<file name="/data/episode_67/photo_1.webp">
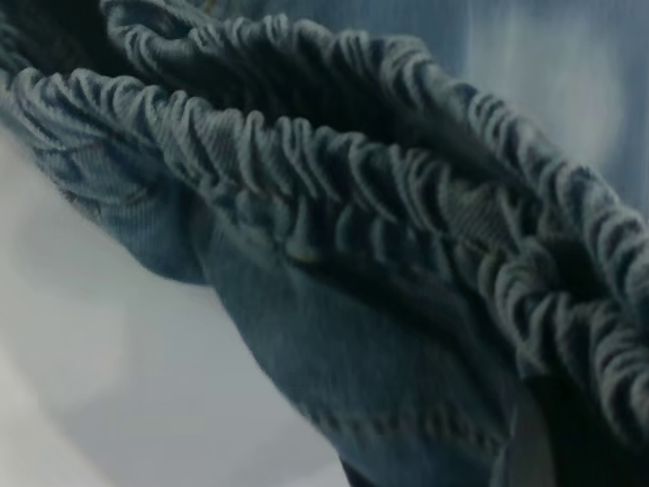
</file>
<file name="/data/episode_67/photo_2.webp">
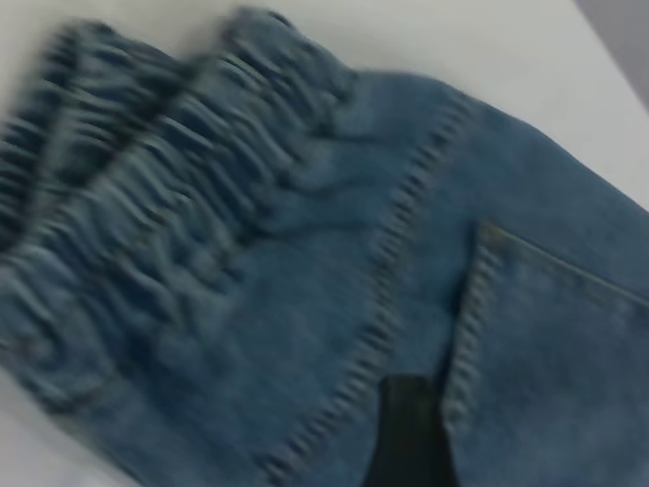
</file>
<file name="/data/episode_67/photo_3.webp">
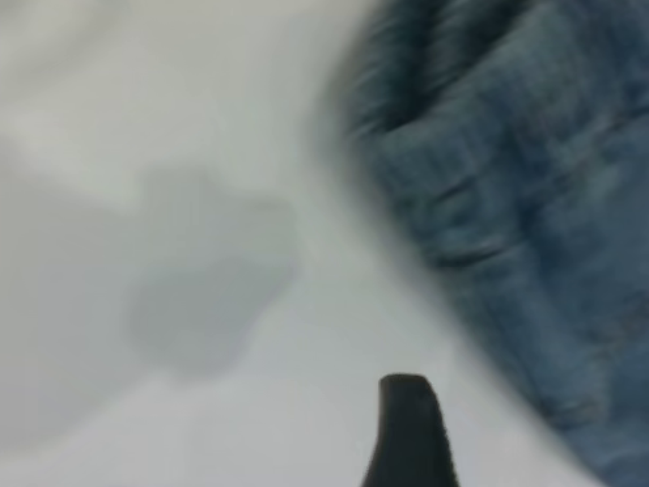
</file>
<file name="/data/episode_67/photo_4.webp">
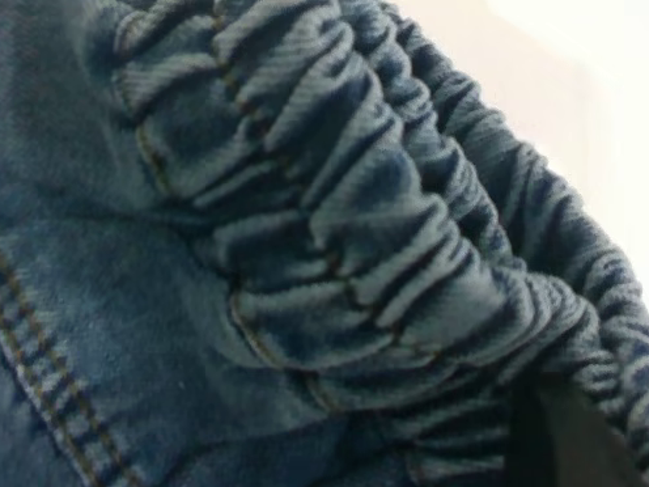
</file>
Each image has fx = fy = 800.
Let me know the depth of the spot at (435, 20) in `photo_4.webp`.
Its depth is about 0.351 meters.
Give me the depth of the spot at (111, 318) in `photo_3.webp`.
Its depth is about 0.195 meters.
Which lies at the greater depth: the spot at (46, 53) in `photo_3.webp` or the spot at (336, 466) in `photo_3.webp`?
The spot at (336, 466) in `photo_3.webp` is further.
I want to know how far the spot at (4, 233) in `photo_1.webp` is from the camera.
Close to 0.238 meters.
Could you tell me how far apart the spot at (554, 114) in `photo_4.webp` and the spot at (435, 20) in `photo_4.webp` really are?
roughly 0.094 meters
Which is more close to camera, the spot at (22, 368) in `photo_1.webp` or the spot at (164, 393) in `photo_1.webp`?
The spot at (22, 368) in `photo_1.webp` is closest.
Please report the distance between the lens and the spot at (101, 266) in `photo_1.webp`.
0.262 meters from the camera.
